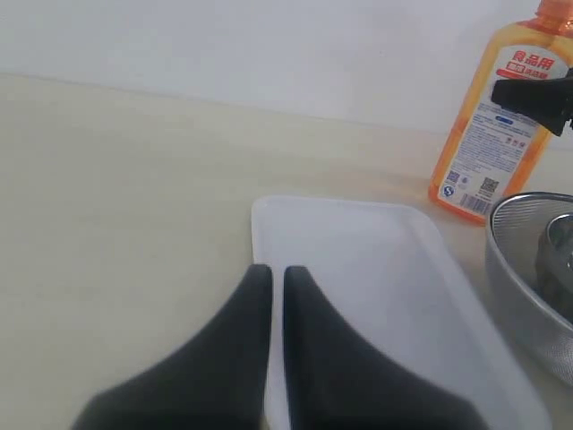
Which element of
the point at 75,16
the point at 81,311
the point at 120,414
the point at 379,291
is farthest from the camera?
the point at 75,16

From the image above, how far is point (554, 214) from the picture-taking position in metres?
0.411

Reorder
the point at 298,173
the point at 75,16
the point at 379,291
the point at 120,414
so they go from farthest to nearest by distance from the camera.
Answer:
the point at 75,16
the point at 298,173
the point at 379,291
the point at 120,414

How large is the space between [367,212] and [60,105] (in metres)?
0.426

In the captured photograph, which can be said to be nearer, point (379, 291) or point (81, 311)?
point (81, 311)

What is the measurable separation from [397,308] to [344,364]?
0.316 meters

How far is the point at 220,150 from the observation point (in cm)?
55.2

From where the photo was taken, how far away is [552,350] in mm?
296

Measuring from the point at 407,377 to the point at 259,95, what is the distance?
0.632 m

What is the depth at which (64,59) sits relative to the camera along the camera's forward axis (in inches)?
25.33

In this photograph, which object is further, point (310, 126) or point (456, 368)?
point (310, 126)

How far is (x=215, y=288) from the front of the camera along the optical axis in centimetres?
35.6

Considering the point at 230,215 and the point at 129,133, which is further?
the point at 129,133

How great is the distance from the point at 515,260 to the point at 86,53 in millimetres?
604

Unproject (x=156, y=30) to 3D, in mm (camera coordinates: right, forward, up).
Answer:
(-178, 616, 227)

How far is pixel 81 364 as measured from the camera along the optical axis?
28.6 cm

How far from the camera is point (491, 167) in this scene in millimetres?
437

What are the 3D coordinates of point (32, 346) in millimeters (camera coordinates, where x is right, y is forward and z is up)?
(-165, 292, -99)

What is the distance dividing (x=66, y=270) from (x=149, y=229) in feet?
0.256

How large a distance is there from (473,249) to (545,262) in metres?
0.093

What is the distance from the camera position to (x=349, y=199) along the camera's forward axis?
501mm

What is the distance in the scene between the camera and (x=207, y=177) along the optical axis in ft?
1.621

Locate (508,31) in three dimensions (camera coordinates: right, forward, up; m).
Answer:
(0.199, 0.397, 0.145)
